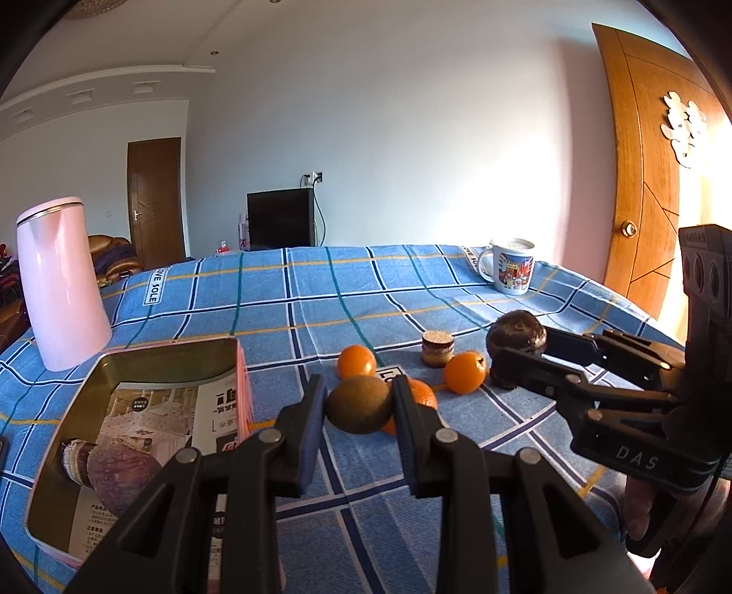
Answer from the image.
Q1. What's the camera depth reading for the open pink tin box at (137,361), in mm? Digits only.
A1. 198

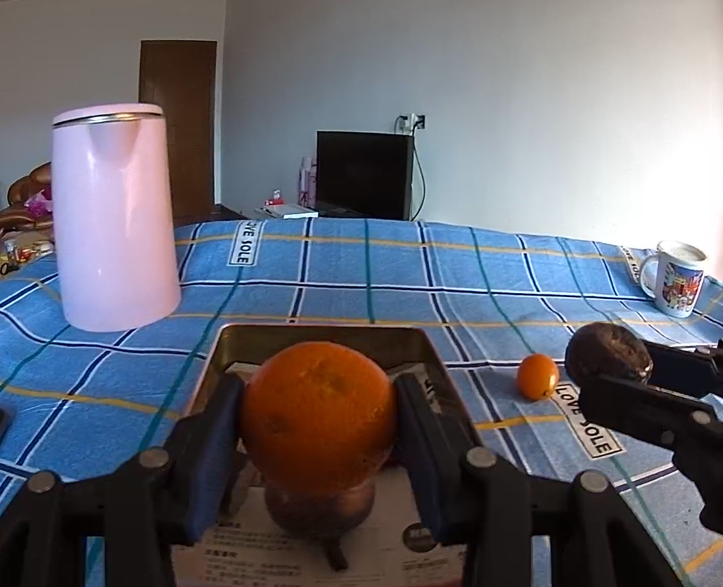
Q2. What's the camera depth reading for the round orange at (318,416), in mm? Digits only.
A2. 95

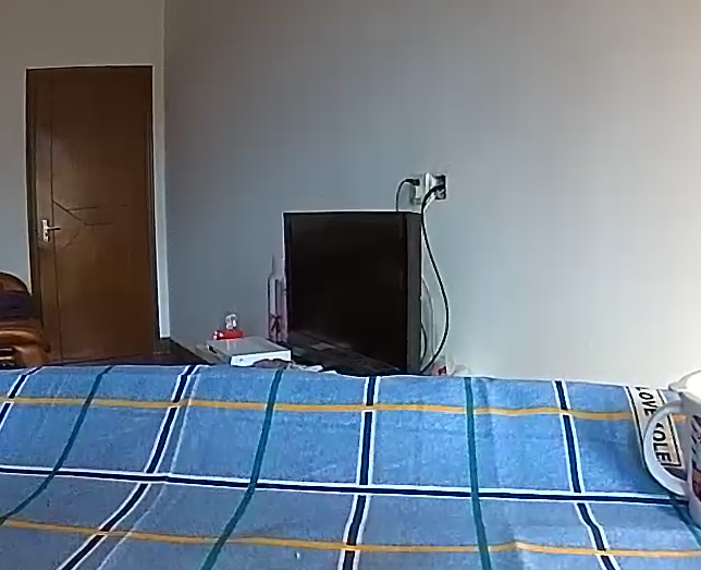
Q3. What's the camera depth reading for the surface at (565,448), in mm? Digits only.
A3. 472

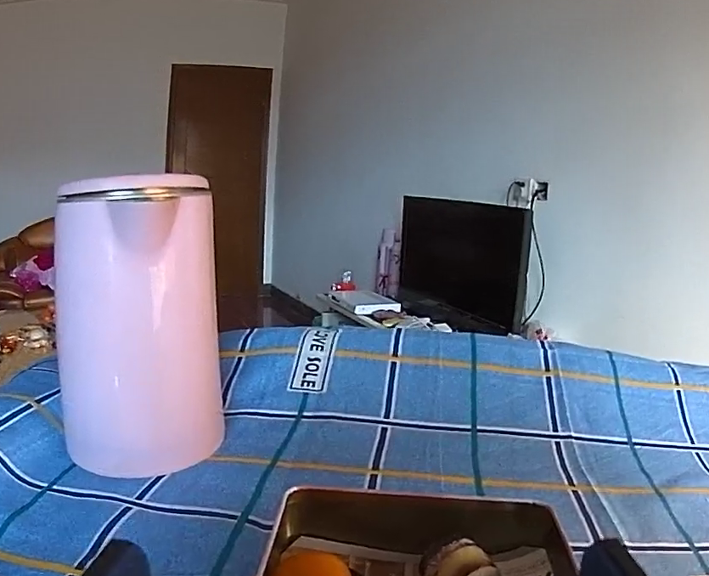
Q4. What's the camera depth reading for the surface at (504,299), in mm? Digits only.
A4. 1750

